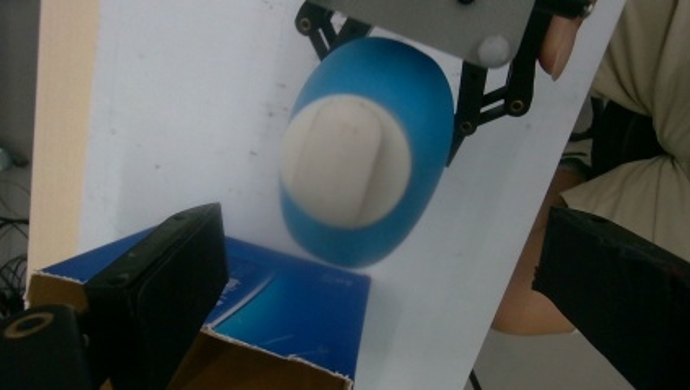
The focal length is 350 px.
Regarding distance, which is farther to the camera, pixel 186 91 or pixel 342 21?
pixel 186 91

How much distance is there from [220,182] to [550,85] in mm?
356

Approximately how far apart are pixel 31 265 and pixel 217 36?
0.390m

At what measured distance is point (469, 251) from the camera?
0.382 meters

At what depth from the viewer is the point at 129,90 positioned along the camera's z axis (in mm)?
390

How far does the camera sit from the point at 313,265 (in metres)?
0.390

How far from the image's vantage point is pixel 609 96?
0.463m

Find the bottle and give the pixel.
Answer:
(407, 98)

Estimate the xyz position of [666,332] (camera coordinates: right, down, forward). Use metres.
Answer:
(0.056, 0.024, 0.061)

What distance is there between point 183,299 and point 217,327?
19.6cm

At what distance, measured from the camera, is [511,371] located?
1.008 metres

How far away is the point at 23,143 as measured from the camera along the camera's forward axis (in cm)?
119.2

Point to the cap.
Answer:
(347, 163)

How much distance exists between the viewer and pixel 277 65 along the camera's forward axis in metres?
0.365

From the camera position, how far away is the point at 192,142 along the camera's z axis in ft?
1.290

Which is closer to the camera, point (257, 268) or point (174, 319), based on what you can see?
point (174, 319)

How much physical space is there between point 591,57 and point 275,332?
0.371 m

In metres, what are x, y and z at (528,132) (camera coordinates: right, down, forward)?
(0.181, -0.063, 0.349)

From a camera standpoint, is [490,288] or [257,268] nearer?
[257,268]
